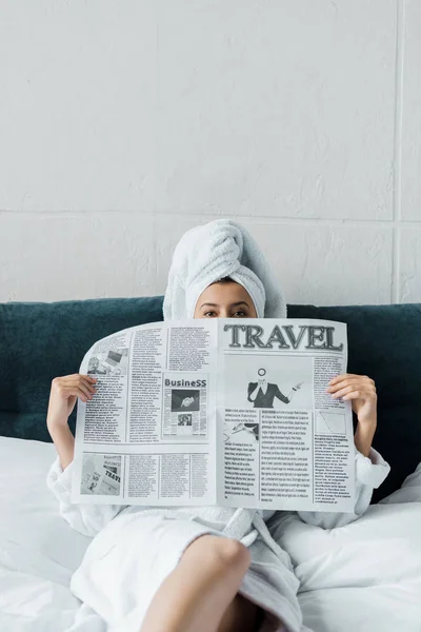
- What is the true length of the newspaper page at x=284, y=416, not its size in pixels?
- 0.39m
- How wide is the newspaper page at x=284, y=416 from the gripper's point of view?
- 0.27m
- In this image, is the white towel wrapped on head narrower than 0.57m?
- Yes
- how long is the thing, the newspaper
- 0.56m
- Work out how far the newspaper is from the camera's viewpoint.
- 2.23m
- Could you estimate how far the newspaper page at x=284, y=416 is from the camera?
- 2.24m
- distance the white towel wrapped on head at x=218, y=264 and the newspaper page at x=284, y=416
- 0.39m
